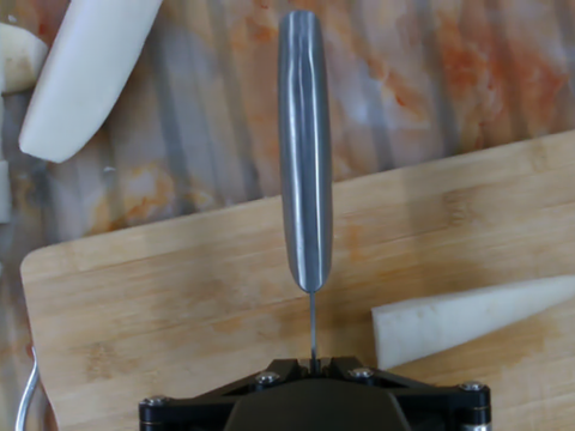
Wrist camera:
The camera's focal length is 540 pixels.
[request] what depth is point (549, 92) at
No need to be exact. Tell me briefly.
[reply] Roughly 12 inches from the viewpoint.
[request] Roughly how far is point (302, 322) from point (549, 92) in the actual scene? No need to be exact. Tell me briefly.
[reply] Around 8 inches, point to point.
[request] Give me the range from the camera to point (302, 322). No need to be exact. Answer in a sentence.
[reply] It's about 12 inches away.
